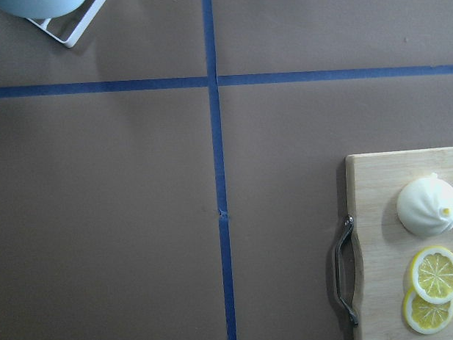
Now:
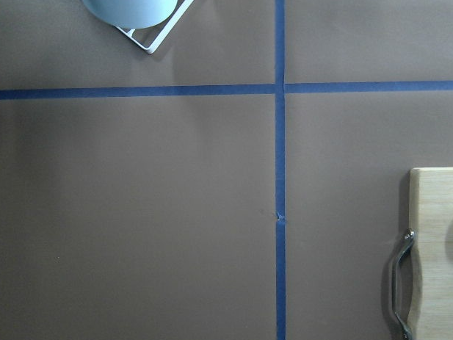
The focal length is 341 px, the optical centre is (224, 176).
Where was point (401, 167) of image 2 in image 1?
[337, 155]
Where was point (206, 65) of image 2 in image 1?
[133, 59]
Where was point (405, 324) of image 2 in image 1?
[350, 308]
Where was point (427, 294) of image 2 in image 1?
[369, 276]
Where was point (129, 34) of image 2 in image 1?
[43, 26]
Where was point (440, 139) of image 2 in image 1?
[372, 126]
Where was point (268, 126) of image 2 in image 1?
[203, 121]
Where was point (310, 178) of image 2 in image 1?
[250, 171]
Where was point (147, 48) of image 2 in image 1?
[65, 41]
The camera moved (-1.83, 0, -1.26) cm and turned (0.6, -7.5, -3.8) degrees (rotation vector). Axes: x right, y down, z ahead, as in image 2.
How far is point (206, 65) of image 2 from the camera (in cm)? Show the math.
Match in image 1: (133, 59)
Lens distortion: small
With the camera's turn undone = (133, 59) rotated by (-0.6, 7.5, 3.8) degrees = (187, 62)
Parallax in x = 187 - 206 = -19 px
Pixels from centre = 187 - 224 = -37 px
Depth = (focal length * move right - pixels from centre * move ahead) / parallax = (341 * (-1.83) - (-37) * (-1.26)) / (-19) = (-624.03 - 46.62) / (-19) = -670.65 / (-19) = 35.3 cm
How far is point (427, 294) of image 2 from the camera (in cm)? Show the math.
Match in image 1: (369, 276)
Lens distortion: small
With the camera's turn undone = (369, 276) rotated by (-0.6, 7.5, 3.8) degrees = (418, 298)
Parallax in x = 418 - 427 = -9 px, too small to triangulate
Depth: about 34.2 cm
